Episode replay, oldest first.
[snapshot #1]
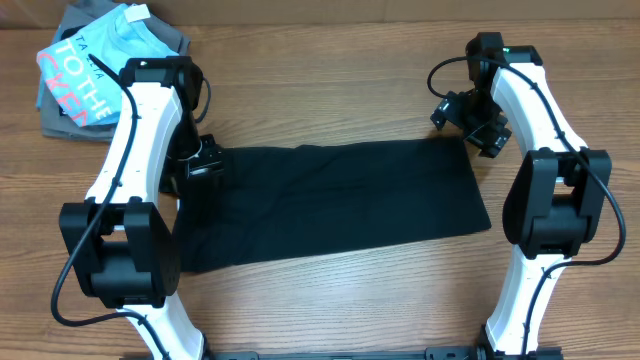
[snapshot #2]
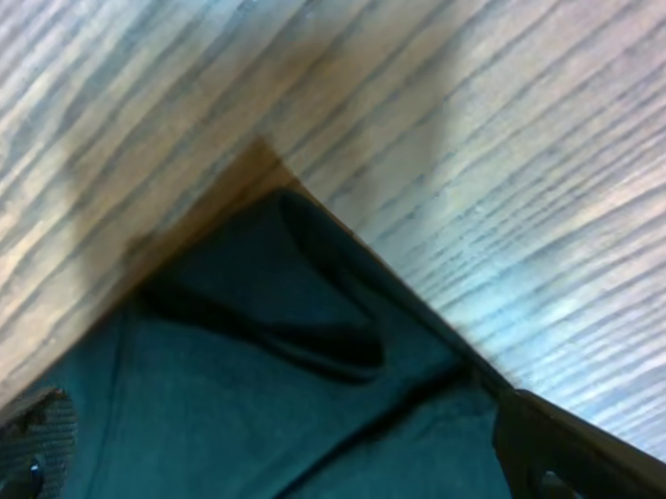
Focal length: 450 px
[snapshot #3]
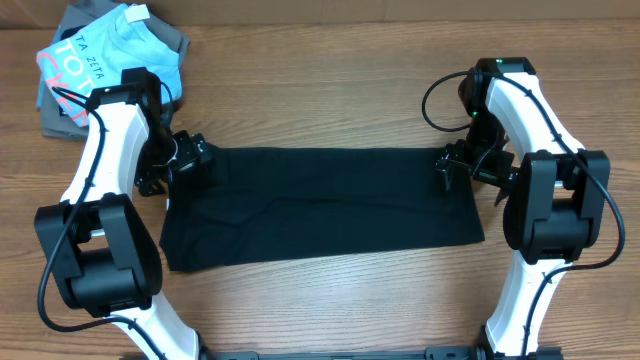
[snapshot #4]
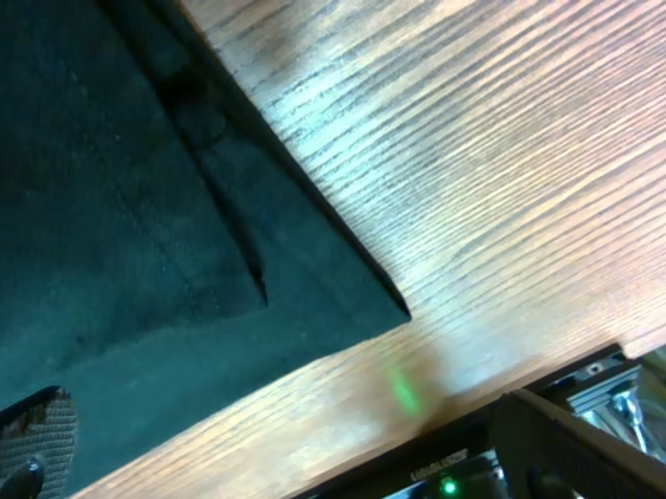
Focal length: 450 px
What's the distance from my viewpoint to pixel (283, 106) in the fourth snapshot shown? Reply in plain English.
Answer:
Somewhere near 11.5 cm.
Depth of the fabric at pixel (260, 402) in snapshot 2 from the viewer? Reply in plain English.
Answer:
Close to 15.6 cm.
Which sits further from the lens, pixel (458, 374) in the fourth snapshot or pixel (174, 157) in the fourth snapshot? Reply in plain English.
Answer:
Pixel (458, 374) in the fourth snapshot is the farther one.
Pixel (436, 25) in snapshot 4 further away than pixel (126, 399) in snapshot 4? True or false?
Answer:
false
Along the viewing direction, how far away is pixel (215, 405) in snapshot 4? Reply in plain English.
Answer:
21.1 cm, roughly.
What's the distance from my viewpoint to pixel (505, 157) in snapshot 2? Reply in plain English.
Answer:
It's 13.0 cm away.
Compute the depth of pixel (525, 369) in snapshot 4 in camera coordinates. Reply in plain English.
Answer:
About 31.6 cm from the camera.
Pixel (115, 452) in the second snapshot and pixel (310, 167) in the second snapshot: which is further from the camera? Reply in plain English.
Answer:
Pixel (115, 452) in the second snapshot is more distant.
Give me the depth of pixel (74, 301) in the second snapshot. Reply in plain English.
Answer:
It's about 13.6 cm away.
